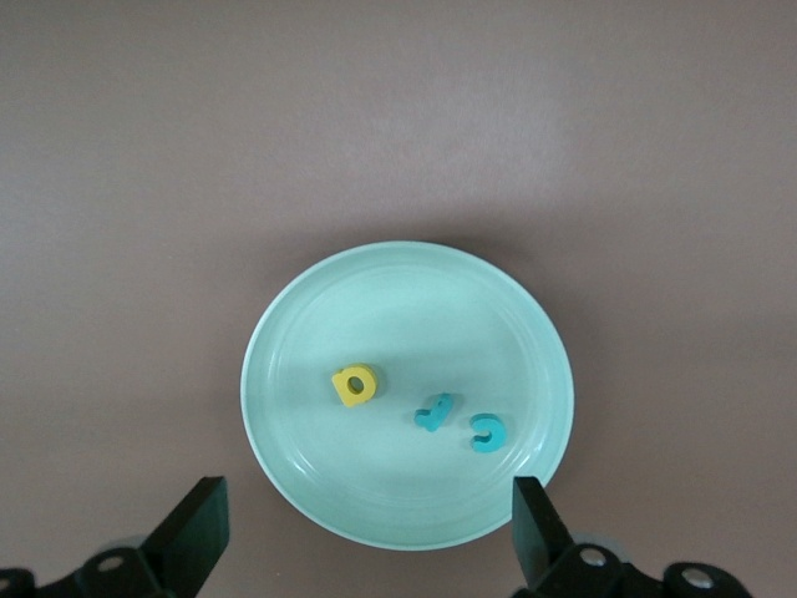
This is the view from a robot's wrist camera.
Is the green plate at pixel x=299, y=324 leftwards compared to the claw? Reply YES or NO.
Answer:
YES
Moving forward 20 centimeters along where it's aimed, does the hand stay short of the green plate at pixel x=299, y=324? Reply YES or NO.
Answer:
NO
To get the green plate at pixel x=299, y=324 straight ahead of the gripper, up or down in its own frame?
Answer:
up
